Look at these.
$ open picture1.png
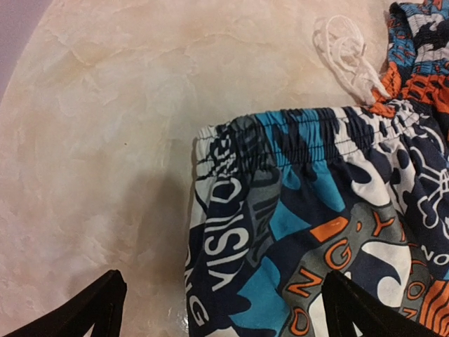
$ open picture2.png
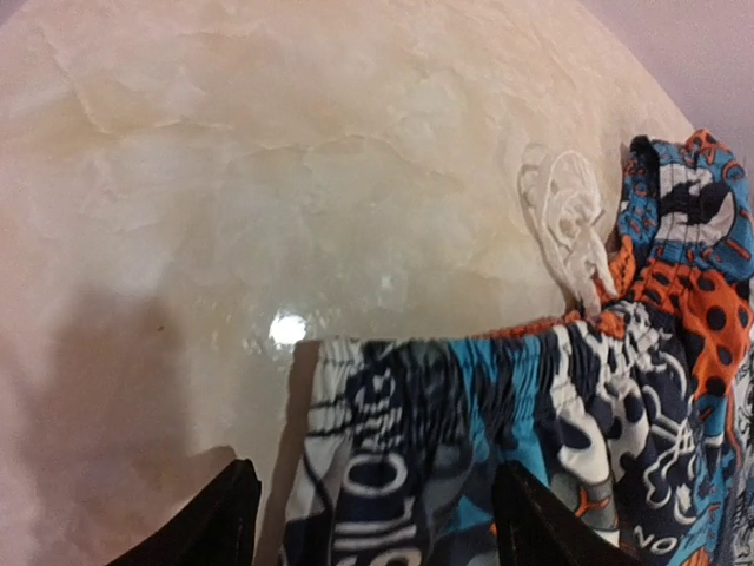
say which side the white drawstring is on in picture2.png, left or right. Right.
